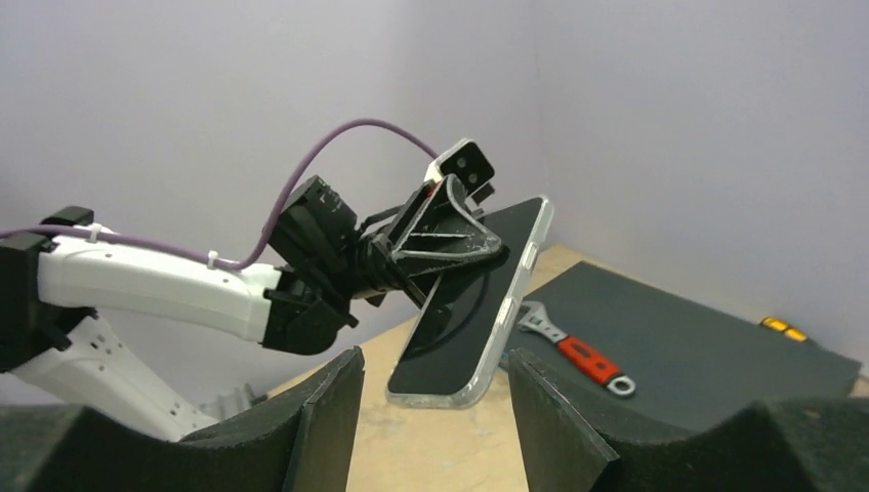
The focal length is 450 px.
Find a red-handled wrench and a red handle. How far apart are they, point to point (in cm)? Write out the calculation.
Red-handled wrench: pixel (532, 320), depth: about 73.8 cm
Red handle: pixel (586, 358), depth: about 63.7 cm
Difference across the image: about 7.0 cm
Depth difference = 73.8 - 63.7 = 10.1 cm
Total distance = sqrt(difference across the image^2 + depth difference^2) = sqrt(7.0^2 + 10.1^2) = 12.3 cm
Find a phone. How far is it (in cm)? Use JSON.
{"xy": [451, 356], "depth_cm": 23.4}
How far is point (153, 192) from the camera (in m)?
0.646
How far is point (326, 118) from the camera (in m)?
0.736
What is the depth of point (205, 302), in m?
0.383
